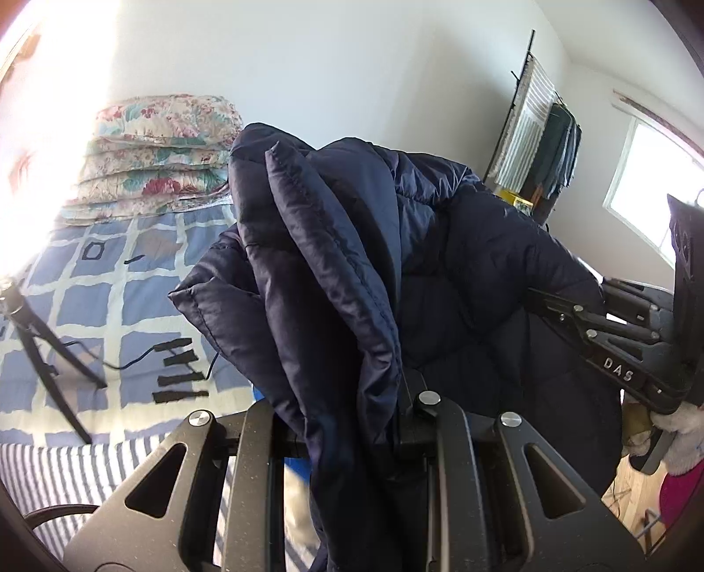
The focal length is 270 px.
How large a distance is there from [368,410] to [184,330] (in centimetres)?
37.5

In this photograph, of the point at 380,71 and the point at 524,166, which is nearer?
the point at 380,71

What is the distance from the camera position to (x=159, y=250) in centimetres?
46.8

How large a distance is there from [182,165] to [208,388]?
554 mm

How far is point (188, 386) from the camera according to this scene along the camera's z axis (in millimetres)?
280

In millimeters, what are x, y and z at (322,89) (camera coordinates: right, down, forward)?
(-119, -793, 924)

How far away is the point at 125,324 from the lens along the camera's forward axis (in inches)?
12.19

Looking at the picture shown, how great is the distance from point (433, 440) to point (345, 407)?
28 mm

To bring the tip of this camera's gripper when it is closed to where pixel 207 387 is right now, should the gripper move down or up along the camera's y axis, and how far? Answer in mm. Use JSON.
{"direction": "down", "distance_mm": 103}

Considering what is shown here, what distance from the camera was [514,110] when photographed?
3.455 feet

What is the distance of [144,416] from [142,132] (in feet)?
2.00

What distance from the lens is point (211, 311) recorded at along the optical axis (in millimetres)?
83

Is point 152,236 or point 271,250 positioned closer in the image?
point 271,250

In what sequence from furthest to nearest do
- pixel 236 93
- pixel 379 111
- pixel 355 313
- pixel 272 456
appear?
pixel 379 111 > pixel 236 93 > pixel 355 313 > pixel 272 456

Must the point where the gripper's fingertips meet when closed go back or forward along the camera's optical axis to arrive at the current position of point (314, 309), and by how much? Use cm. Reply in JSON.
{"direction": "back", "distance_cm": 4.9}

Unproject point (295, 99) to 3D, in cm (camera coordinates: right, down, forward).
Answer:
(-22.7, -73.1, 90.9)

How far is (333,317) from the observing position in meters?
0.08

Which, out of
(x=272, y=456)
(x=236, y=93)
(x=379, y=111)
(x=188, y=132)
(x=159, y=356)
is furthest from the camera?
(x=379, y=111)

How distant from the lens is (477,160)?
5.436 ft

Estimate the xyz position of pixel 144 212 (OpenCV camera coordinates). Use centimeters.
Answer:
(-56.1, -18.1, 56.3)

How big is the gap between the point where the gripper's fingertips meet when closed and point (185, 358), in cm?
29.8

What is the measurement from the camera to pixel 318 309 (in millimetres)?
82

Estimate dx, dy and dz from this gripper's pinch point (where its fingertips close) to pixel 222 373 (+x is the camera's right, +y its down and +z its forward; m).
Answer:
(-0.169, 0.090, 0.183)

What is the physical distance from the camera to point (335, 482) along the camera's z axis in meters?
0.07

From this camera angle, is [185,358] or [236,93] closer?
[185,358]

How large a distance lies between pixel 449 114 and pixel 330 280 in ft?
5.36

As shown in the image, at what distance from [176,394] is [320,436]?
0.30 m
